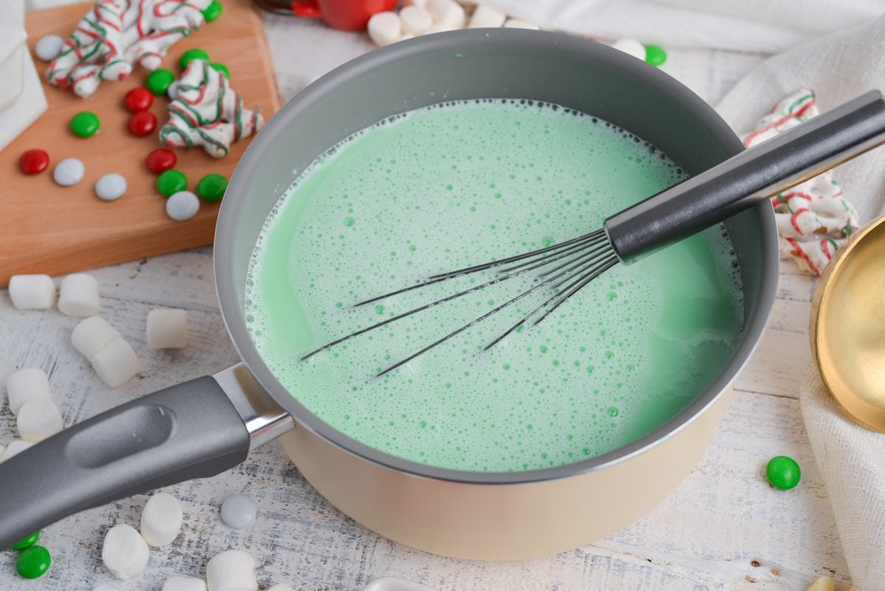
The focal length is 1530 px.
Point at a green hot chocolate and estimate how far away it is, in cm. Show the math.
Location: (465, 223)
Edge pixels: (253, 262), (738, 322)
Span in pixels = √((738 − 253)² + (322 − 262)²) = 489 px
Actual span ≈ 15.1 cm
Depth = focal length × actual span / span in pixels = 1530 × 15.1 / 489 = 47.2 cm
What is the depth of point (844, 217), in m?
0.529
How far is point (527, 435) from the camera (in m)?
0.449
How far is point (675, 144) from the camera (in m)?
0.495
